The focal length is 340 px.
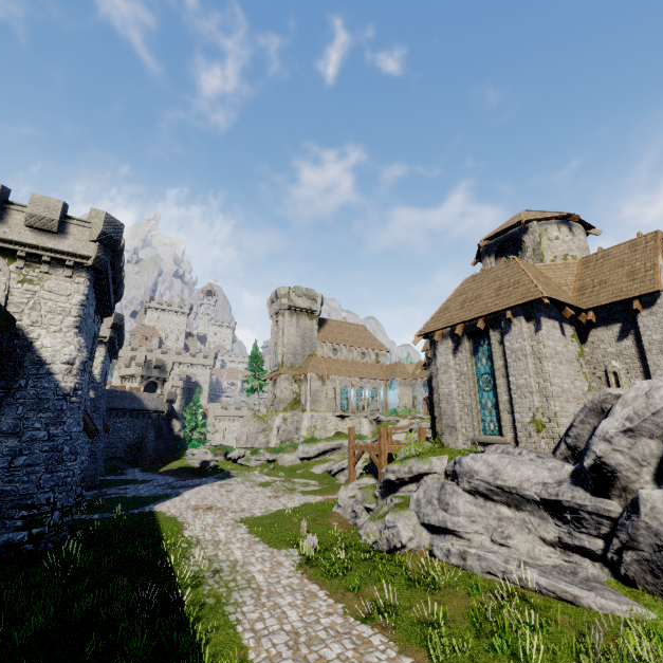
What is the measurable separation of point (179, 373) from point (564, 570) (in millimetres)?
80073

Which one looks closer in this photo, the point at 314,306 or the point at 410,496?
the point at 410,496

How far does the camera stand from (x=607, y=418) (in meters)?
9.34

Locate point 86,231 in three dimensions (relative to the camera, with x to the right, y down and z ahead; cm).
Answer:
(-1367, -558, 1877)

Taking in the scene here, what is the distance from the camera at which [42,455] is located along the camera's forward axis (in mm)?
15443

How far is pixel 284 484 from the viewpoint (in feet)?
100

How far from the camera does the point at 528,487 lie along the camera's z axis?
1052 centimetres

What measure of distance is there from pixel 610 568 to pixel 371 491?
11043 millimetres

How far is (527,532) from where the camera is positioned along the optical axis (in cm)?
1062

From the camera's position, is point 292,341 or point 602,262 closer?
point 602,262

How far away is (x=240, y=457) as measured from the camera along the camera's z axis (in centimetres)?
4097

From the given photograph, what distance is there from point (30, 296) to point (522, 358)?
23622mm

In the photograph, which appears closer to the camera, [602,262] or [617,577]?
[617,577]

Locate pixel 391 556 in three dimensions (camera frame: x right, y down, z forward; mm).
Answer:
(2276, 8519, 12824)

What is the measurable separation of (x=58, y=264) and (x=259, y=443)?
37.2m

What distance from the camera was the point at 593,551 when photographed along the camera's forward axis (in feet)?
31.0

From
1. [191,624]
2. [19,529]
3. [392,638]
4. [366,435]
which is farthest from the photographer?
[366,435]

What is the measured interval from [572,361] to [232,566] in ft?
51.8

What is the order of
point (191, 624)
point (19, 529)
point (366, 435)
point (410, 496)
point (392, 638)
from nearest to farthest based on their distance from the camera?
point (392, 638)
point (191, 624)
point (410, 496)
point (19, 529)
point (366, 435)

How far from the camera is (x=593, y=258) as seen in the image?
16.2 meters

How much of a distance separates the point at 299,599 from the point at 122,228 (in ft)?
67.9

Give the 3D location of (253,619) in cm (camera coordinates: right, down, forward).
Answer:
(-214, 786, 925)

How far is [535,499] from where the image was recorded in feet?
33.9
